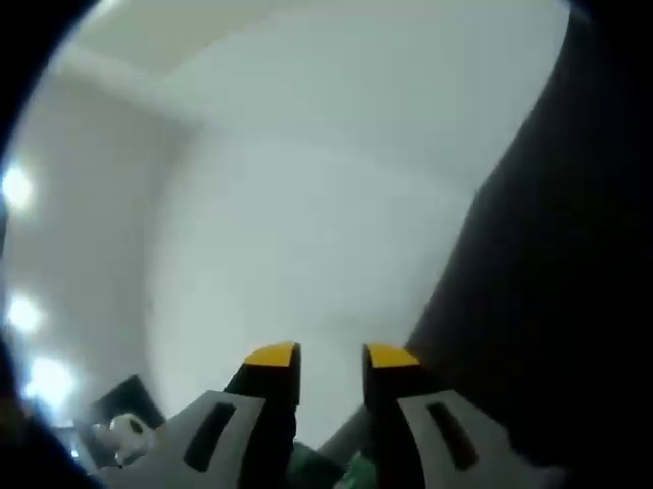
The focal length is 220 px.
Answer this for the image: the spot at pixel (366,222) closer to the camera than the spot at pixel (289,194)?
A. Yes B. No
A.
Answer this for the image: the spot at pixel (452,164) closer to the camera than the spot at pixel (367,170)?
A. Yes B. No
A.
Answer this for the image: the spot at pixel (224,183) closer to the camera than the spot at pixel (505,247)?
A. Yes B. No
B.
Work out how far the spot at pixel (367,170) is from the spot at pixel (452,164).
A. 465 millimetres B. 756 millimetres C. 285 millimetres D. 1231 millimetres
C.
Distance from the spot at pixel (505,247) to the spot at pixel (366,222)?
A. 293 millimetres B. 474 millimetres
B.
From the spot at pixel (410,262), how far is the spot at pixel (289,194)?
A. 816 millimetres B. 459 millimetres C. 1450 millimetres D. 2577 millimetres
B.
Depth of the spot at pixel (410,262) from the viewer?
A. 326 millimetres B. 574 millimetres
B.
